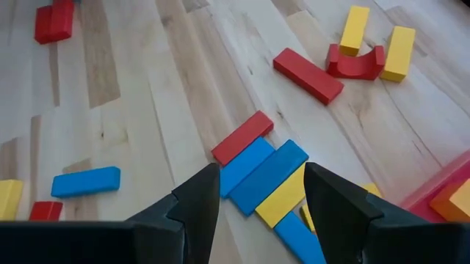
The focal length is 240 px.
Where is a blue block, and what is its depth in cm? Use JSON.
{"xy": [92, 182], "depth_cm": 27.0}
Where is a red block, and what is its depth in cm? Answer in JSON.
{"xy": [292, 65], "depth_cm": 30.4}
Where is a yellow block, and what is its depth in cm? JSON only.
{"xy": [393, 73], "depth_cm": 28.2}
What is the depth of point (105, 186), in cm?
26.7
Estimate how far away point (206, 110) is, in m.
0.309
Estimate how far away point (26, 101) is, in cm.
35.3
